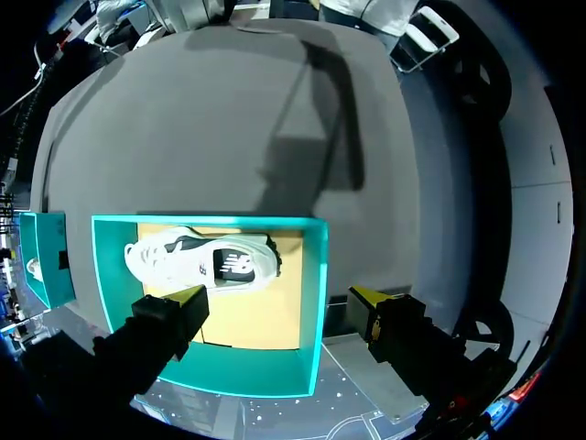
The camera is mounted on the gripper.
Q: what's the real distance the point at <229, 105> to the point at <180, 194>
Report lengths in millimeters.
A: 212 mm
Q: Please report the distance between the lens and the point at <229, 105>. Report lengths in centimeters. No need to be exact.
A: 35 cm
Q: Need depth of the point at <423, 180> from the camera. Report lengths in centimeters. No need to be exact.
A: 110 cm
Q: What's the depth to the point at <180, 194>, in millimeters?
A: 346 mm
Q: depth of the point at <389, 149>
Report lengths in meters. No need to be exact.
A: 0.38 m
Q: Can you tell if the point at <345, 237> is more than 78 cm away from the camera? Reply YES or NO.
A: NO
